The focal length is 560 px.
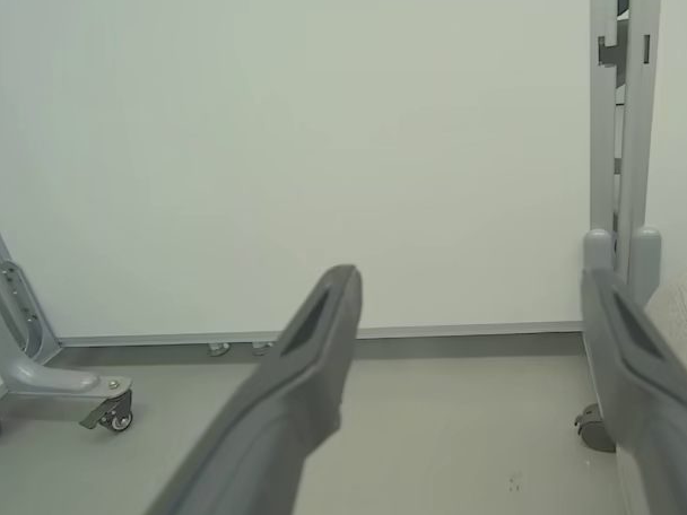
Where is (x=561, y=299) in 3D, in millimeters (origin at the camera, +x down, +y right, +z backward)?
(66, 328, -801)

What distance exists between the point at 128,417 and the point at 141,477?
127mm

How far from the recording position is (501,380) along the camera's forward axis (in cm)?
83.8

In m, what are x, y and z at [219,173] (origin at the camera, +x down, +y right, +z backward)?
(-0.123, -0.177, -0.852)

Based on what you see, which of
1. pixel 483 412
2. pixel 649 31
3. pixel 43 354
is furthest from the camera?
pixel 43 354

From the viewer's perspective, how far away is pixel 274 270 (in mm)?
907

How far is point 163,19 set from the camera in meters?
0.767

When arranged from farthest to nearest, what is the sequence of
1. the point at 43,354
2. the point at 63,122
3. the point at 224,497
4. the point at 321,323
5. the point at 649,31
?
the point at 43,354, the point at 63,122, the point at 649,31, the point at 321,323, the point at 224,497

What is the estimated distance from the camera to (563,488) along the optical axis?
0.647 metres

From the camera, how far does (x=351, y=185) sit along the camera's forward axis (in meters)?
0.806

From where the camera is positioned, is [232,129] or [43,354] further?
[43,354]

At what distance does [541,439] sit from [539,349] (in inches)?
7.58

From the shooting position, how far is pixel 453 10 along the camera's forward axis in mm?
664

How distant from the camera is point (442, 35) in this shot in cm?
68.0

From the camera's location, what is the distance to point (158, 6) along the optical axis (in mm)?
760

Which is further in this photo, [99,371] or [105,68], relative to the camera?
[99,371]

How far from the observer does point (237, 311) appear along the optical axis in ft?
3.158

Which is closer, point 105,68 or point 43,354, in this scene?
point 105,68

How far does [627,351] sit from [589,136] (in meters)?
0.686

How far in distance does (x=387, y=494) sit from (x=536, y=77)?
1.853ft

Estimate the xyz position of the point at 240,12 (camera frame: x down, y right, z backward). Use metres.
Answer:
(-0.315, -0.131, -0.736)

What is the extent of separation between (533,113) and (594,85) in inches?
3.32

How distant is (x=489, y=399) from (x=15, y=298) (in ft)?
2.648
